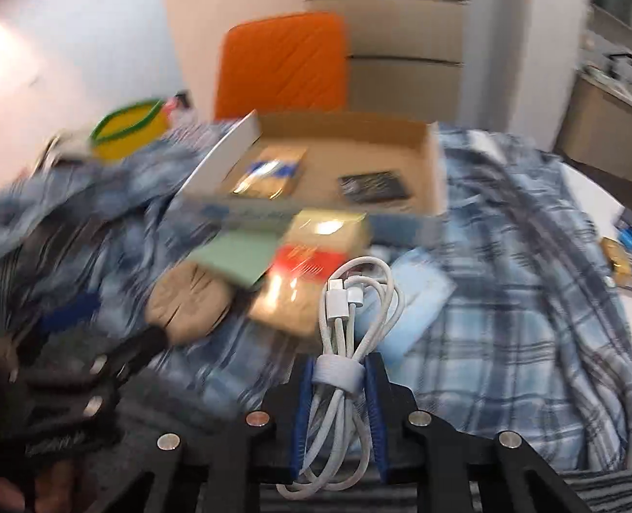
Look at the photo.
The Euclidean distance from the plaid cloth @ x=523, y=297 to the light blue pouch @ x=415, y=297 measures 0.10m.
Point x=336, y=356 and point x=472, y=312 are 0.14m apart.
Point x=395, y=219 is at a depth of 0.23m.
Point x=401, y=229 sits 0.23m from the camera.
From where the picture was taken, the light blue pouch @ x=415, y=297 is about 0.18m away.
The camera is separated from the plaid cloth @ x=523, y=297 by 0.19m.
